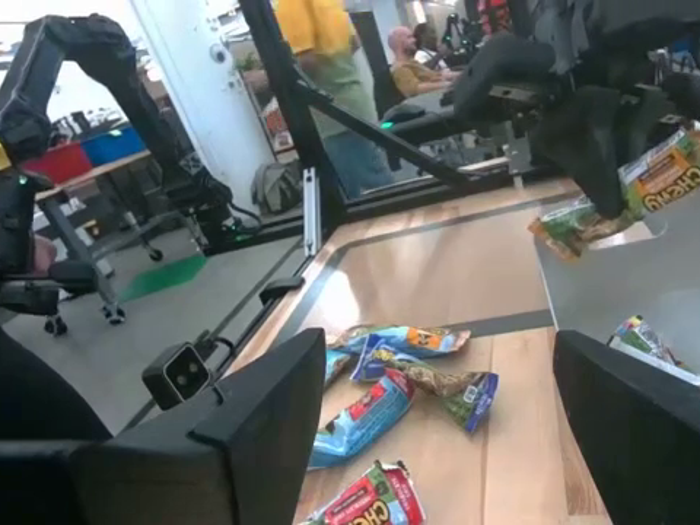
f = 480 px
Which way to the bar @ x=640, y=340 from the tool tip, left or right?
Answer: right
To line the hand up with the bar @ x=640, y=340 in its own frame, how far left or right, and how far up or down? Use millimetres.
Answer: right by 143 and down by 93
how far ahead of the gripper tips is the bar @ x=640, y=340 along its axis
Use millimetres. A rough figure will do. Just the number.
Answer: 166
